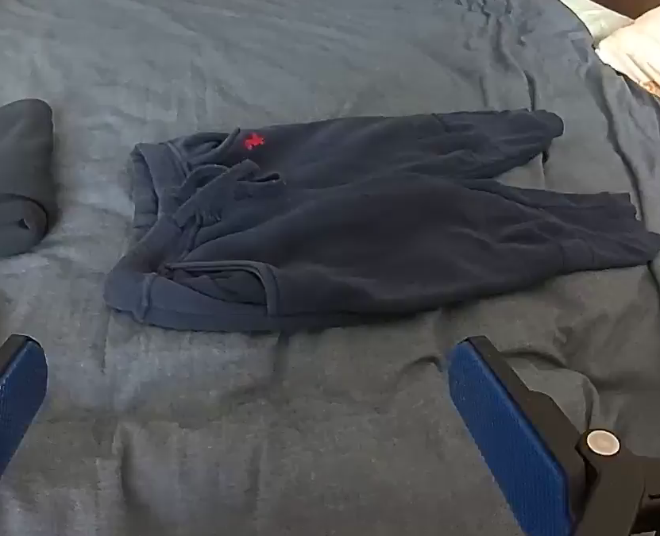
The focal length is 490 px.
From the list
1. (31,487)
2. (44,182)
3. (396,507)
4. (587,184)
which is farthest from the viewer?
(587,184)

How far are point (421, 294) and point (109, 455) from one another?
223mm

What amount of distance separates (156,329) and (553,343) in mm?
282

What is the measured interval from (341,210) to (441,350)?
0.134m

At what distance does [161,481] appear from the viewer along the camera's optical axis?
22.3cm

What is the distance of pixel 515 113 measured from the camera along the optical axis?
1.885ft

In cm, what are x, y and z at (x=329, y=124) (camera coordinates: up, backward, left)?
(15.8, -52.8, -0.1)

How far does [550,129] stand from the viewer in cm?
54.7

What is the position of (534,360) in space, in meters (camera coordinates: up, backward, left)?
(-0.068, -0.326, -0.147)

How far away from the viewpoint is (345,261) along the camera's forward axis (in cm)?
35.8

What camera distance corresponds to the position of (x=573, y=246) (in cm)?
38.0

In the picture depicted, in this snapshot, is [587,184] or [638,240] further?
[587,184]

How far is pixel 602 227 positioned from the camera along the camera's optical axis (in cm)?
42.9

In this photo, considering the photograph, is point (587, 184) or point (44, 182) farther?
point (587, 184)

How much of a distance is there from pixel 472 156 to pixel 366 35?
1.293 ft

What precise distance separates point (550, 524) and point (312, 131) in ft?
1.604

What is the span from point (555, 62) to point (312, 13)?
1.541 ft

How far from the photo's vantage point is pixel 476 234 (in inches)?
15.42

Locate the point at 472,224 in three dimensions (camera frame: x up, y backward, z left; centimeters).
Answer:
(3.4, -40.1, -12.1)

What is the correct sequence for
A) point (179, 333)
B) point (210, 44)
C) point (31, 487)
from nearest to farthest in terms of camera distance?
point (31, 487), point (179, 333), point (210, 44)

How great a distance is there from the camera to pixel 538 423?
3.13 inches

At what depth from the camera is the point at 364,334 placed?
329 millimetres

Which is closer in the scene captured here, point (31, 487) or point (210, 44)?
point (31, 487)
